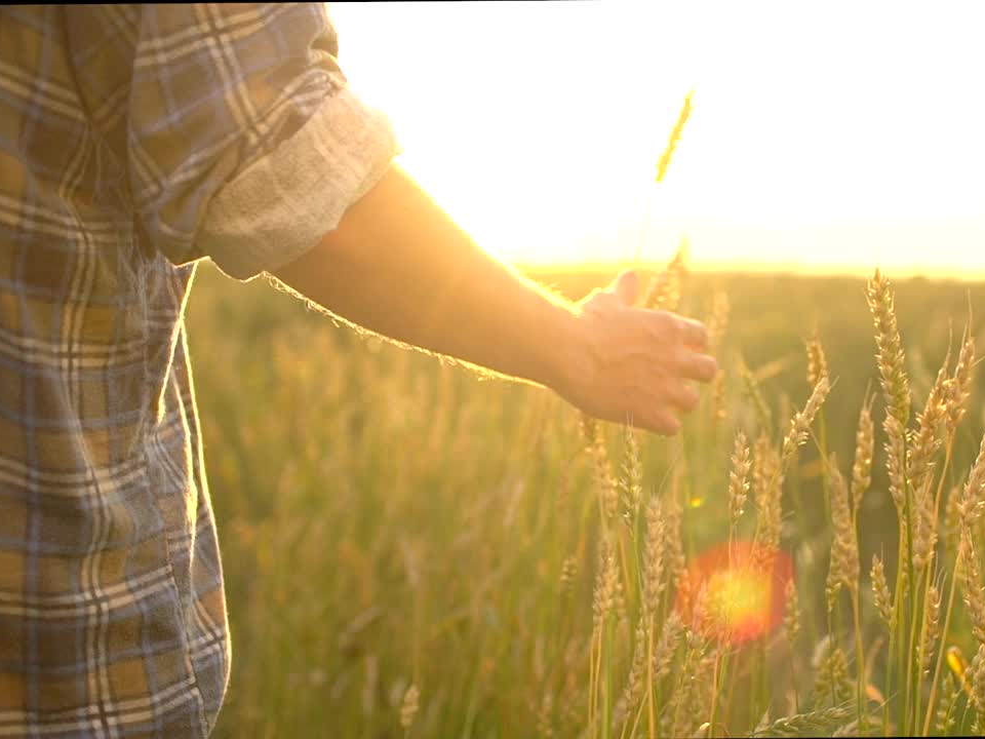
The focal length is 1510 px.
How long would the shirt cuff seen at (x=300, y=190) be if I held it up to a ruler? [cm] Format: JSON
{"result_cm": 14.0}
